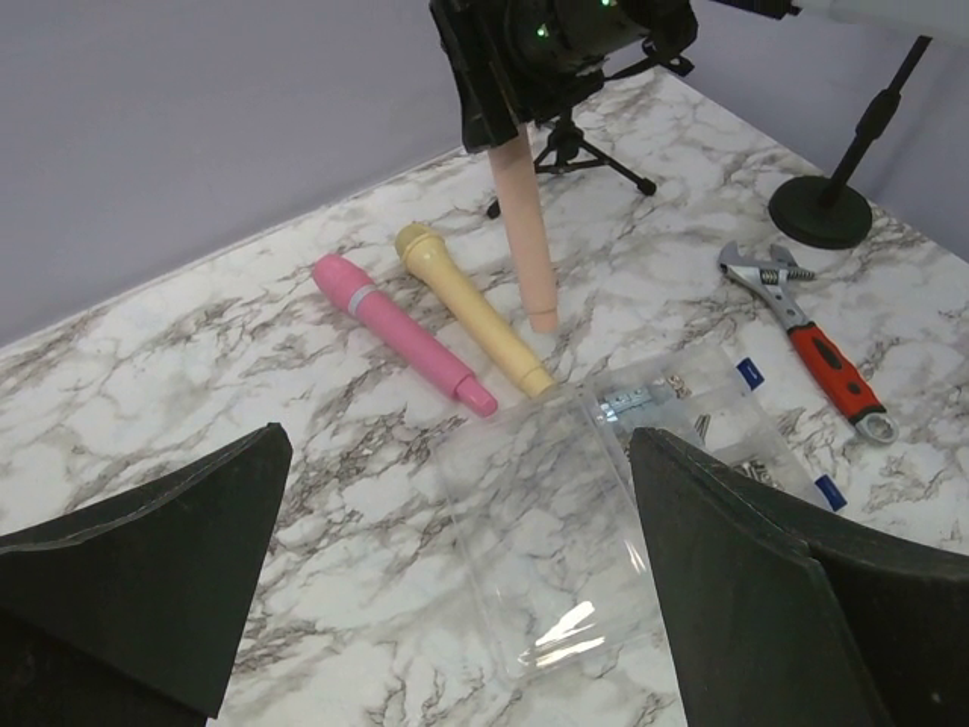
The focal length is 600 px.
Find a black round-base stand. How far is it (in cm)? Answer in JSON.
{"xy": [839, 226], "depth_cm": 64.9}
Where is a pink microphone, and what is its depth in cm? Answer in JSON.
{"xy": [344, 283], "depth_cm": 57.2}
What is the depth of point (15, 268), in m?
0.549
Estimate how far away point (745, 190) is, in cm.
70.5
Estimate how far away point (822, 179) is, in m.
0.689
